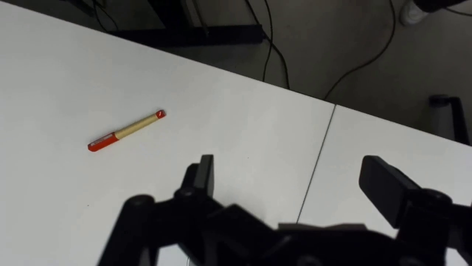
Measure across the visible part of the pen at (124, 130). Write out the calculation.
True size ≈ 13.5 cm
Opposite edges: (88, 149), (164, 111)
Size in pixels = sqrt((164 - 88)^2 + (149 - 111)^2) = 85 px
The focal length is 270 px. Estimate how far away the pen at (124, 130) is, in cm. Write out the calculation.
Depth = focal length * true size / size in pixels = 270 * 13.5 / 85 = 42.9 cm
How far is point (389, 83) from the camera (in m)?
1.258
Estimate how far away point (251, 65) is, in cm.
125.2
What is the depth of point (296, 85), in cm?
126.4
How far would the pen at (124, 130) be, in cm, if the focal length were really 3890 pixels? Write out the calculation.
Depth = focal length * true size / size in pixels = 3890 * 13.5 / 85 = 617.8 cm
